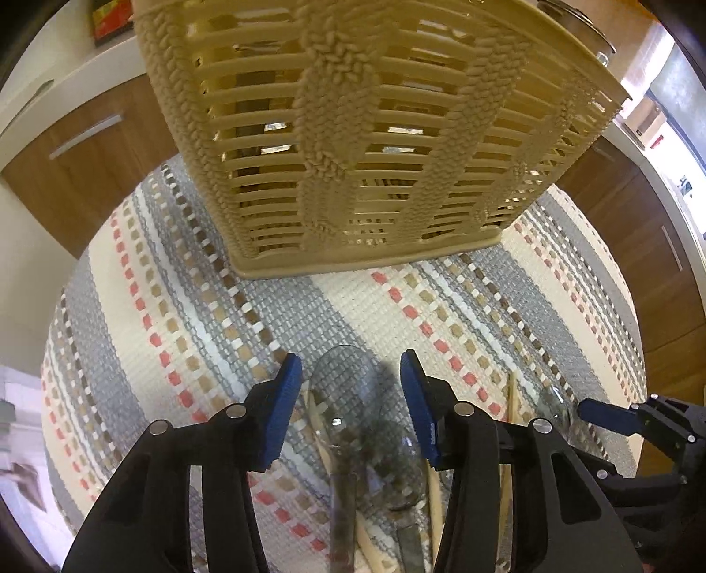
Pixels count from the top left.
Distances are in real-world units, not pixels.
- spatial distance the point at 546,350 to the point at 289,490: 18.1 cm.
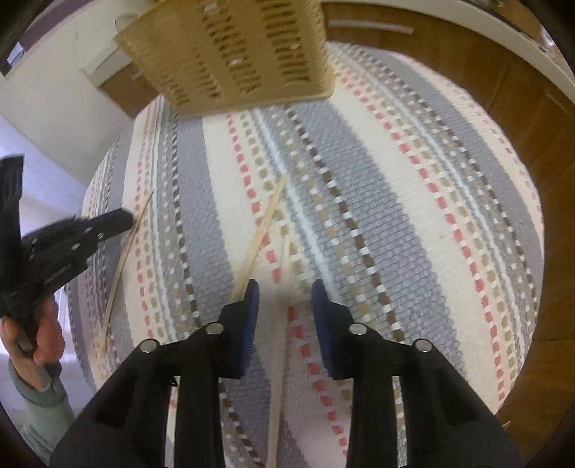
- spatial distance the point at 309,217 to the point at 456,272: 10.8 cm.
